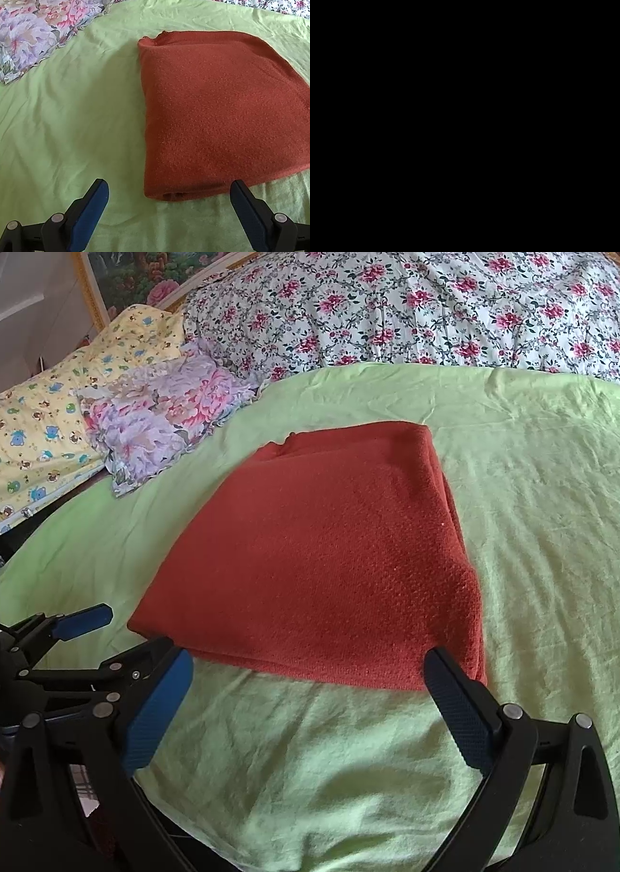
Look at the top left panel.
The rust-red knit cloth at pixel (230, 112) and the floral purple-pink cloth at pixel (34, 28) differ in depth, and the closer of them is the rust-red knit cloth.
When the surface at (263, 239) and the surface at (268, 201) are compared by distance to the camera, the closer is the surface at (263, 239).
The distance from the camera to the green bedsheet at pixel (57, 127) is 0.22 m.
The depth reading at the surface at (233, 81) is 0.20 m.
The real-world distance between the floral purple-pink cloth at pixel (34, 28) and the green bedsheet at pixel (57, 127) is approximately 0.34 m.
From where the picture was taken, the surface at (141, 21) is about 0.45 m away.
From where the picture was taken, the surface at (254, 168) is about 0.13 m away.
